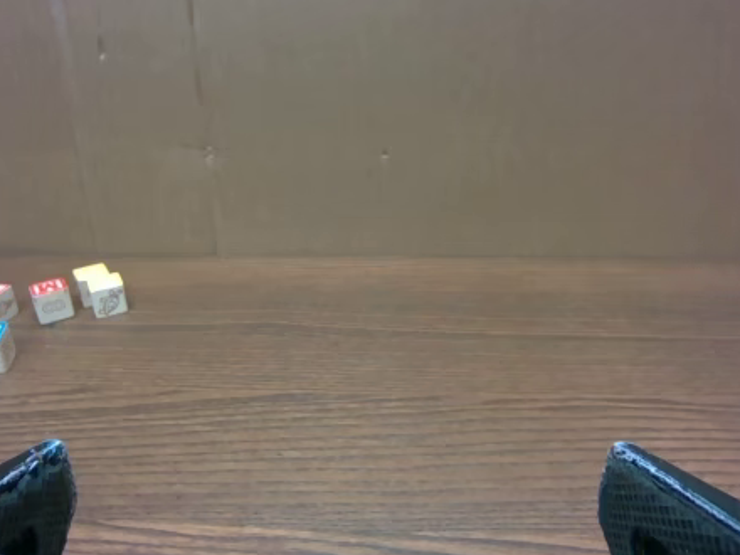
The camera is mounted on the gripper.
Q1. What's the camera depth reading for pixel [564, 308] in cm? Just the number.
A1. 53.8

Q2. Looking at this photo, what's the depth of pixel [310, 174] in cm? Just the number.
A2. 60.2

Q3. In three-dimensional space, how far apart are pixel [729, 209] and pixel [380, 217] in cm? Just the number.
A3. 38.2

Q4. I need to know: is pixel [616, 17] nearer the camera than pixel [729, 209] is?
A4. Yes.

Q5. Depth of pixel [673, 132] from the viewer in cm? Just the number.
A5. 58.4

